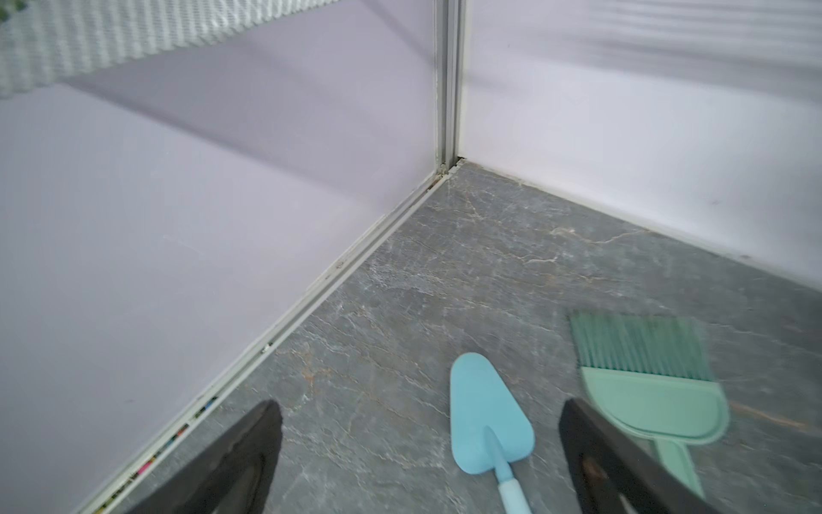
Straight-line range from the fingertips to the blue scoop at 492,431: 20.2 centimeters.
